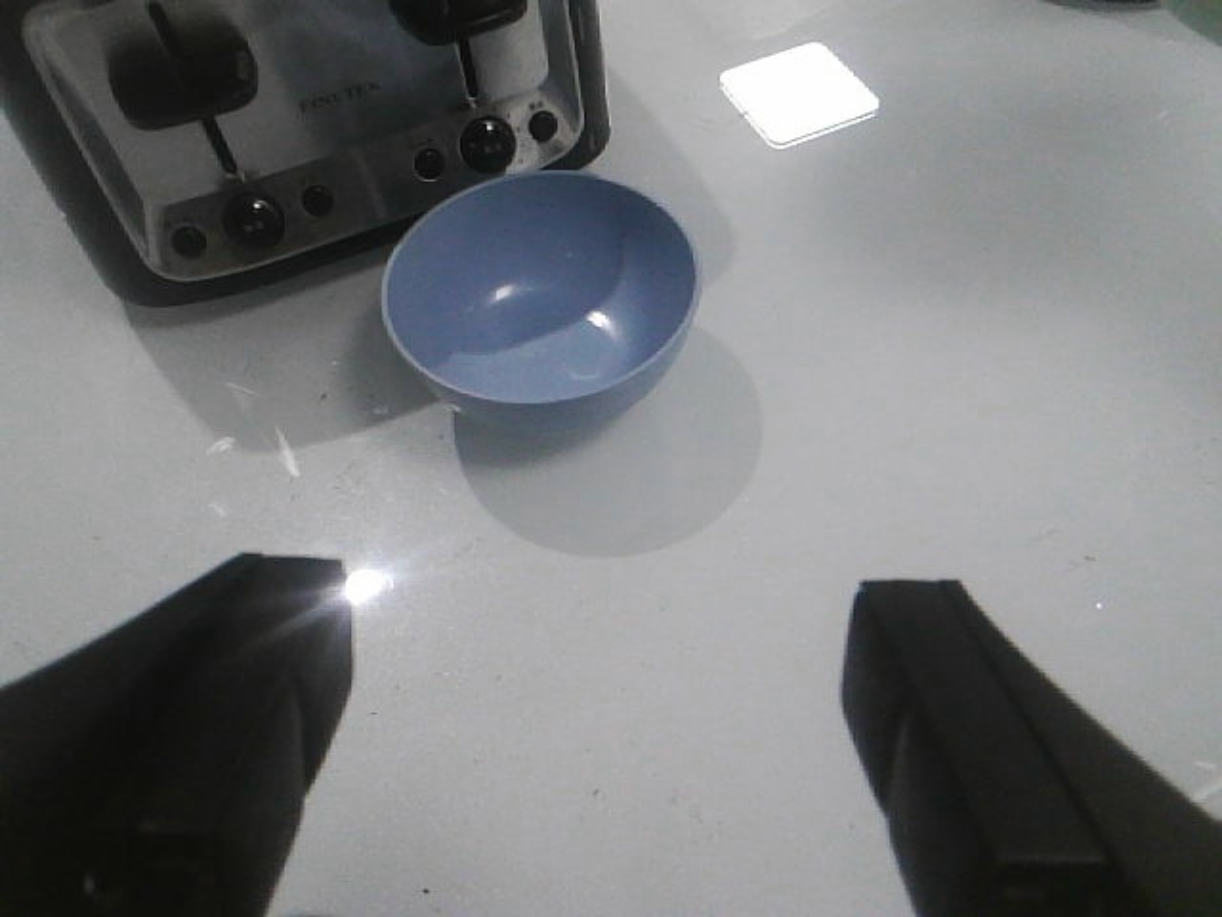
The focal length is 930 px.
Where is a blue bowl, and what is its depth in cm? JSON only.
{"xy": [541, 295], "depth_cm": 45.3}
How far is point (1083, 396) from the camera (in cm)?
41.1
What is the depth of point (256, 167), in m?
0.421
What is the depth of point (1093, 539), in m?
0.370
